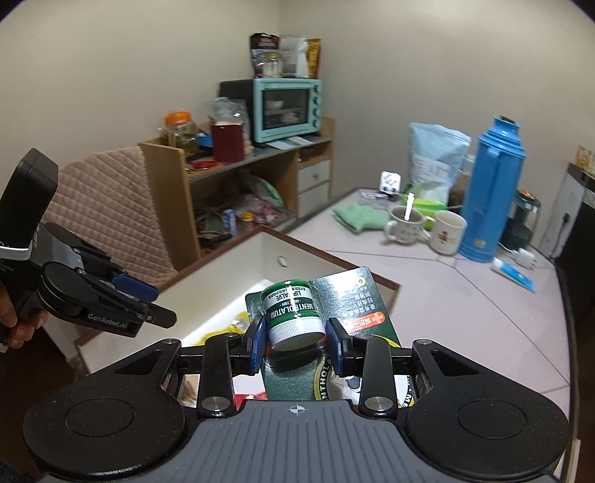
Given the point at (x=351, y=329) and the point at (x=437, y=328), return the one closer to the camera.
The point at (x=351, y=329).
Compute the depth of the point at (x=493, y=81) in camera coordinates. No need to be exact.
0.76 m.
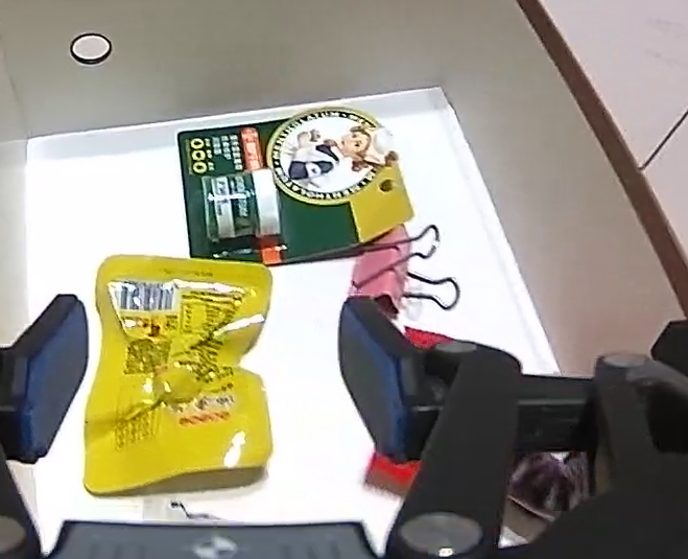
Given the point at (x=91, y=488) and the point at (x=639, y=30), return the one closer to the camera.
The point at (x=91, y=488).
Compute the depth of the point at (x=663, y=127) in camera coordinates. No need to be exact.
0.46 m.
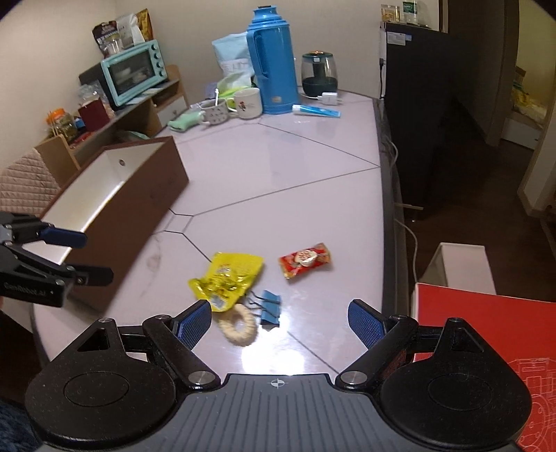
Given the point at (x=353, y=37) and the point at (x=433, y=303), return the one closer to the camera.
The point at (x=433, y=303).
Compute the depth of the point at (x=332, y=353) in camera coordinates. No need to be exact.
0.29 m.
